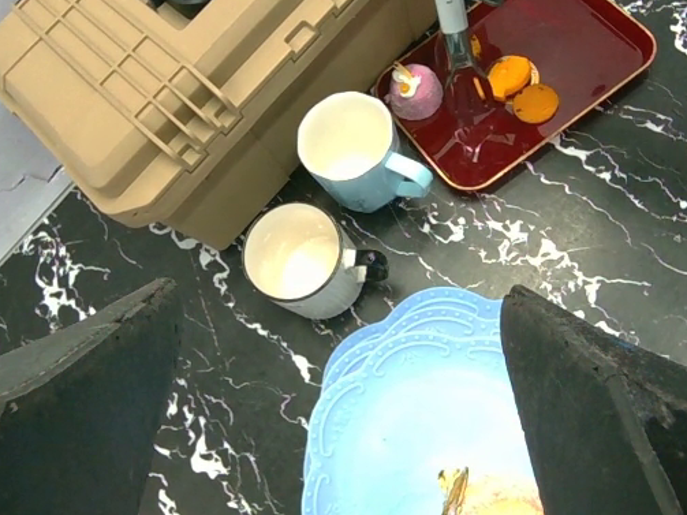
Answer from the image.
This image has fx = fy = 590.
How far does the arm still need to advance before the fingertips are even with the white mug at column 309, row 269, in mm? Format: JSON
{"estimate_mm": 197}
What lateral correction lines the TCP up with the white mug at column 309, row 269, in mm? Format: JSON Use signs: + is right.
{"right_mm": -30}
I want to know the distance between the gripper fingertips and the light-blue mug at column 348, row 140. Answer in mm. Format: JSON
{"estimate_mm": 357}
